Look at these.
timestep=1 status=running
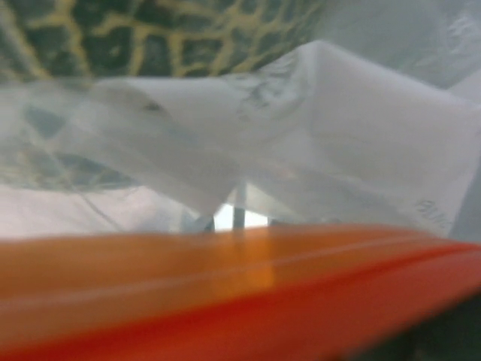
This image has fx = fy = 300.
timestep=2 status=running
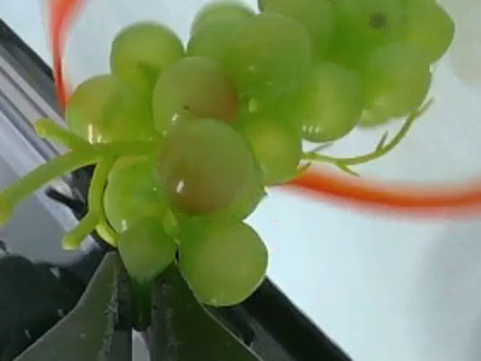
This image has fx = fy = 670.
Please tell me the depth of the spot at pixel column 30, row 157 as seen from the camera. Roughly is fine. 60 centimetres
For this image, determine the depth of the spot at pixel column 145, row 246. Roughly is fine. 13 centimetres
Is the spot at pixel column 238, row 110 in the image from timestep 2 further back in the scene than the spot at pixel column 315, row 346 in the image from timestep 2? No
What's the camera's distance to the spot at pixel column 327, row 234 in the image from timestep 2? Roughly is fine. 35 centimetres
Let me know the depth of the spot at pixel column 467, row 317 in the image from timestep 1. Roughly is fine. 3 centimetres
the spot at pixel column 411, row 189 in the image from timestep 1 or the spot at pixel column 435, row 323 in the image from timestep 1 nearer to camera The spot at pixel column 435, row 323 in the image from timestep 1
